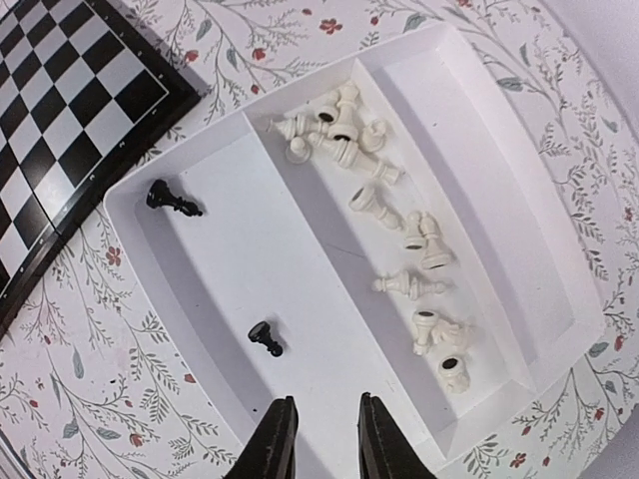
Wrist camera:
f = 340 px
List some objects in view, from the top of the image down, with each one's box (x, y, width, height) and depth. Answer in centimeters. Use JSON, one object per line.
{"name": "black and white chessboard", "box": [0, 0, 198, 333], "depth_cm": 19.9}
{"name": "white divided tray", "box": [105, 24, 499, 454], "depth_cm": 21.5}
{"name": "white chess piece", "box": [328, 81, 31, 61], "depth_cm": 20.9}
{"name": "white chess piece", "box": [316, 90, 23, 34], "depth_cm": 21.1}
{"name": "white chess piece", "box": [267, 114, 62, 27], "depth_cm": 20.9}
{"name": "white chess piece", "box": [358, 119, 28, 34], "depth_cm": 21.7}
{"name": "white chess piece", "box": [308, 133, 95, 53], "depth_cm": 20.7}
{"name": "white chess piece", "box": [286, 137, 26, 27], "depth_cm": 20.4}
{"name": "black chess piece", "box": [146, 180, 57, 37], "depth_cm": 20.0}
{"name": "white chess piece", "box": [348, 185, 54, 46], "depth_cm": 20.5}
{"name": "white chess piece", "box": [403, 212, 23, 38], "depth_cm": 21.4}
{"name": "white chess piece", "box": [420, 213, 33, 56], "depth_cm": 21.3}
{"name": "white chess piece", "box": [372, 269, 75, 32], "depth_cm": 21.2}
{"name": "white chess piece", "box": [412, 310, 27, 45], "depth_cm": 20.9}
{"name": "white chess piece", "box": [430, 318, 40, 35], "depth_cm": 21.4}
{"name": "black chess piece", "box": [248, 321, 36, 36], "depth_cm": 20.3}
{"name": "white chess piece", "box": [438, 355, 32, 39], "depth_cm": 20.8}

